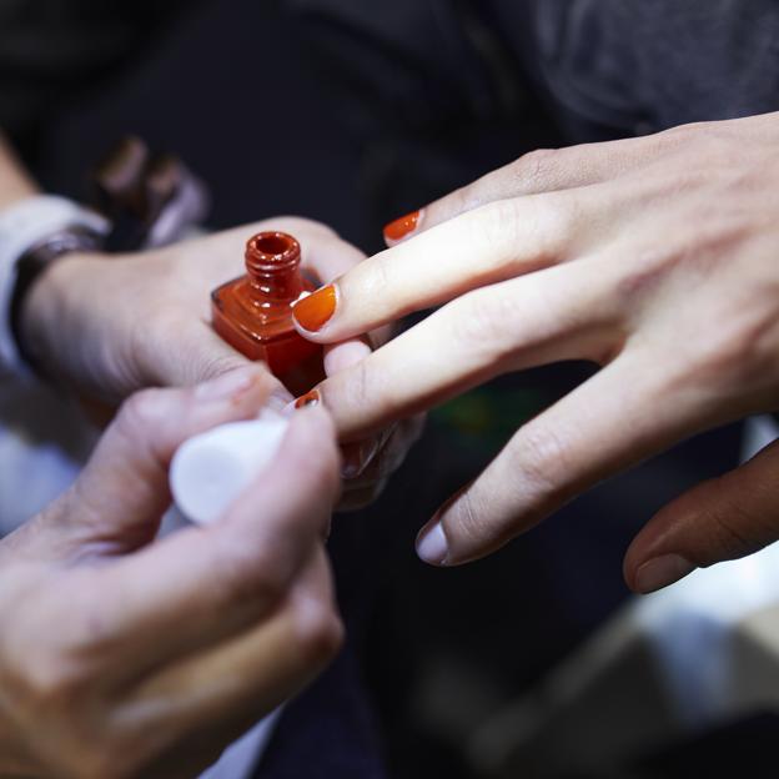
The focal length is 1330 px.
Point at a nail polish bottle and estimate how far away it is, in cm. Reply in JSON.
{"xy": [270, 311], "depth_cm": 38.3}
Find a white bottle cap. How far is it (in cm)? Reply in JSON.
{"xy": [222, 465], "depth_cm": 32.1}
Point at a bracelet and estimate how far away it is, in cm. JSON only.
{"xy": [36, 269], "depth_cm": 47.2}
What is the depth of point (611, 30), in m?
0.44
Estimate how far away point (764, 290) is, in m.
0.35
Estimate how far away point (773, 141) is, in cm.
37.3
